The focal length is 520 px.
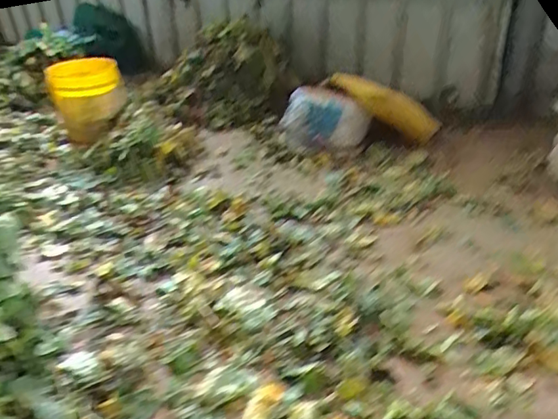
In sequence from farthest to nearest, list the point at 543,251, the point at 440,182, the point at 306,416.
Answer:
the point at 440,182, the point at 543,251, the point at 306,416

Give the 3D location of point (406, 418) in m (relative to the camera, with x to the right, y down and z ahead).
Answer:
(0.212, 0.348, 0.866)

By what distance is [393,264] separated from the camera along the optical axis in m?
1.239

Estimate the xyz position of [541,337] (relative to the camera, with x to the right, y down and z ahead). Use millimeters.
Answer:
(512, 248, 1009)

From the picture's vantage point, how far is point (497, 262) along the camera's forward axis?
1.230 m

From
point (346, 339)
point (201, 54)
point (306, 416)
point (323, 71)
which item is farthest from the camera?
point (323, 71)

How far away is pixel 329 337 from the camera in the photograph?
103.3 cm

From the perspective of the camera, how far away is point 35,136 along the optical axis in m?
1.861

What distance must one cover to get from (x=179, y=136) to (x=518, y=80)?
49.82 inches

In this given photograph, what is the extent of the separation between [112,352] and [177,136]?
0.889m

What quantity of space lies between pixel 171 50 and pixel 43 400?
4.793 ft

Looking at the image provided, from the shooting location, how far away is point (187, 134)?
1766 mm

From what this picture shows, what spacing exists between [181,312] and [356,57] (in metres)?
1.395

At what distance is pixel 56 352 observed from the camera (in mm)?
1037

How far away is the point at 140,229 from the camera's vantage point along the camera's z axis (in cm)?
141.1

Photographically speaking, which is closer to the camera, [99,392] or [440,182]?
[99,392]

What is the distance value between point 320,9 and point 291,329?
4.760ft

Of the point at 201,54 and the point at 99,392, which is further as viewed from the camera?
the point at 201,54

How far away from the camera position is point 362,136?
65.93 inches

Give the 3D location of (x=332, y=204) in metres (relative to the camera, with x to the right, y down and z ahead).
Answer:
(0.150, -0.014, 1.456)

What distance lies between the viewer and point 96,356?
102.3 centimetres

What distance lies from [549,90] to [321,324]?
4.723 feet

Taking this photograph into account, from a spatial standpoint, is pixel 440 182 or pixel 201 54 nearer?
pixel 440 182
